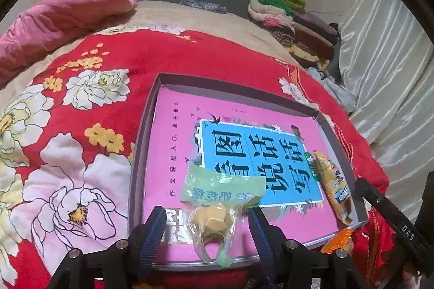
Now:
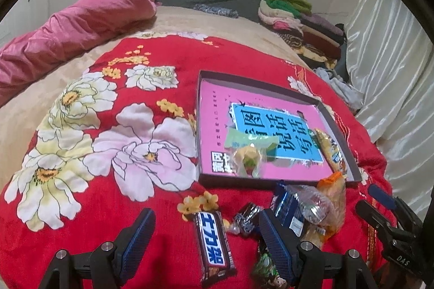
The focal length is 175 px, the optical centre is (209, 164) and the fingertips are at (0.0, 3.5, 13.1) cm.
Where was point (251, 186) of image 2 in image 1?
[216, 270]
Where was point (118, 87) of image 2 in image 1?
[54, 105]
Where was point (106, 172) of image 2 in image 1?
[30, 238]
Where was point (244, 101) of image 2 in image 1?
[219, 116]
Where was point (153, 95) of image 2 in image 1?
[87, 118]
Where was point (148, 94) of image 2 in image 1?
[80, 117]
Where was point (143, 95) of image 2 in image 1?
[74, 119]
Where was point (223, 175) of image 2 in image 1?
[169, 265]
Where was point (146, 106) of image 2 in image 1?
[72, 138]
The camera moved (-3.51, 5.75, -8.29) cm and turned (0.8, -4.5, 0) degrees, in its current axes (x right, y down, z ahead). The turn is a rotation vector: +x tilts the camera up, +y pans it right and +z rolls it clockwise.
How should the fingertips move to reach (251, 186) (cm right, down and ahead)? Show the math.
In image 1: (216, 270)
Lens distortion: too large to triangulate
Depth: about 19.8 cm
Right of the camera: about 5.0 cm
Down from the camera: about 2.5 cm
Offset = (right, down, depth) - fingertips = (5.0, 2.5, 19.8) - (0.0, 3.5, 13.1) = (5.0, -1.0, 6.7) cm
Between the fingers? no
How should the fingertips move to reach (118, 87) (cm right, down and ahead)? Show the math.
In image 1: (54, 105)
Lens distortion: too large to triangulate
Depth: about 25.1 cm
Right of the camera: about -15.6 cm
Down from the camera: about -13.3 cm
Offset = (right, down, depth) - fingertips = (-15.6, -13.3, 25.1) - (0.0, 3.5, 13.1) = (-15.6, -16.8, 12.0) cm
Between the fingers? no
